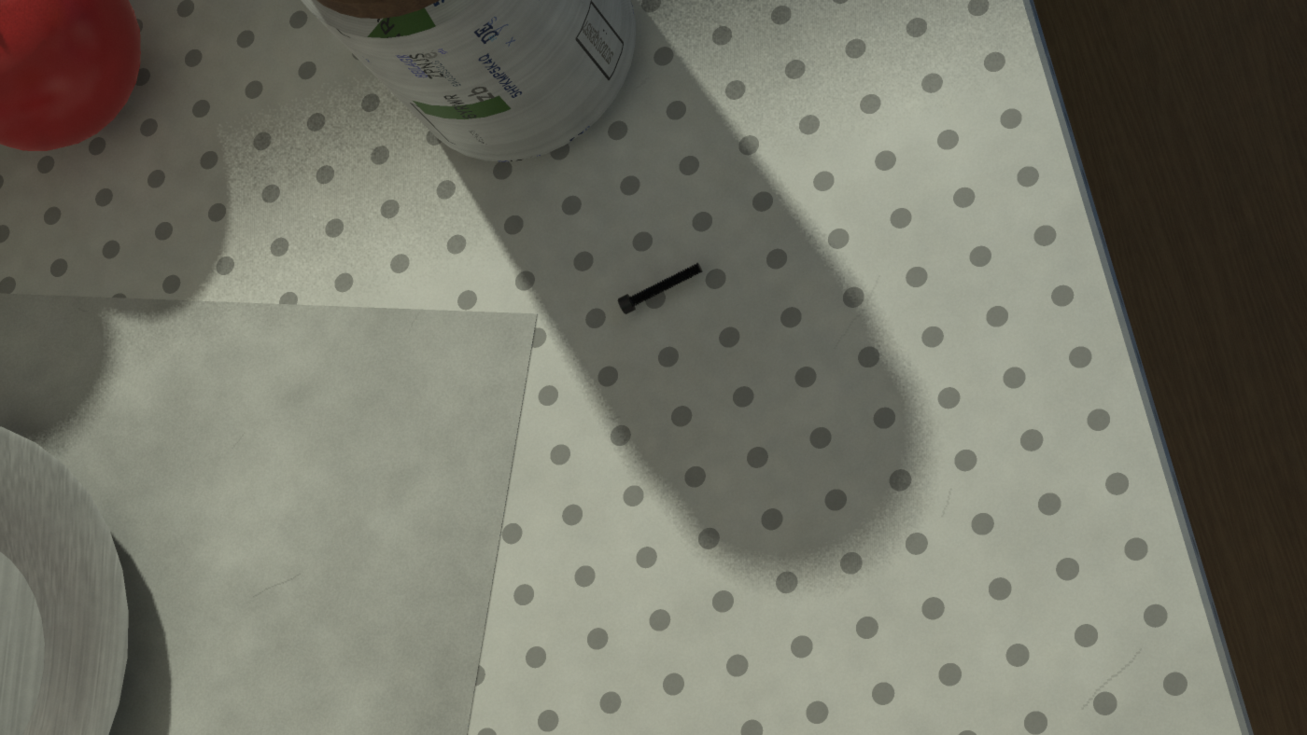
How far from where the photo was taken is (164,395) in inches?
37.21

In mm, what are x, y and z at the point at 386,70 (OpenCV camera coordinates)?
(-88, -98, 861)

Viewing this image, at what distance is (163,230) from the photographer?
96.8 cm

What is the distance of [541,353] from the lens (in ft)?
2.960

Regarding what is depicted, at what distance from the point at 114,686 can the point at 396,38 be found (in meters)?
0.247

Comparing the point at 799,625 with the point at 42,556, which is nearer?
the point at 799,625

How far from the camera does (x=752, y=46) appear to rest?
914 mm

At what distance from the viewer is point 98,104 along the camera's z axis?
37.54 inches

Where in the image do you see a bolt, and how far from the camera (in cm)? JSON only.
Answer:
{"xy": [657, 288], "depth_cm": 89.0}

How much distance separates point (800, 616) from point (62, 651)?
266 millimetres

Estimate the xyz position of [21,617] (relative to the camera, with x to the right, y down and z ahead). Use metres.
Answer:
(-0.226, 0.089, 0.930)

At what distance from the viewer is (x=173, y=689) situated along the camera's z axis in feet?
2.973

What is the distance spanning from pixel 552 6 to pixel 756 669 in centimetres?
22.7

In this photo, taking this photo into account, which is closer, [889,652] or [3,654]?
[889,652]

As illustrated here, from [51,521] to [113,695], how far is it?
73mm

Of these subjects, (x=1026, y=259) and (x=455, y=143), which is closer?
(x=1026, y=259)

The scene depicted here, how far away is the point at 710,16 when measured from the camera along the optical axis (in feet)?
3.027

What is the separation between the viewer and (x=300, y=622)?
89.9cm
